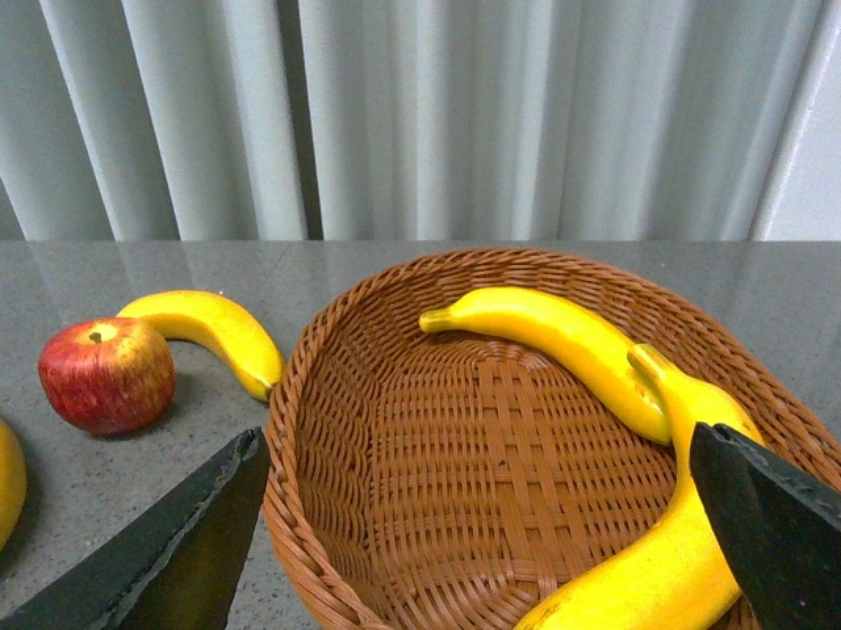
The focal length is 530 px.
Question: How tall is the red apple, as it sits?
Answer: 2.6 inches

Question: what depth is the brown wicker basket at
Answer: 11.1 inches

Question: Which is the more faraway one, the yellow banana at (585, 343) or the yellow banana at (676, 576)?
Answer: the yellow banana at (585, 343)

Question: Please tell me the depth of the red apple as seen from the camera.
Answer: 12.0 inches

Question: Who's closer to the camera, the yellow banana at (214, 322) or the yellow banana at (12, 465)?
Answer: the yellow banana at (12, 465)

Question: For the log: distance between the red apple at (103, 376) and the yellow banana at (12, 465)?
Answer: 2.5 inches

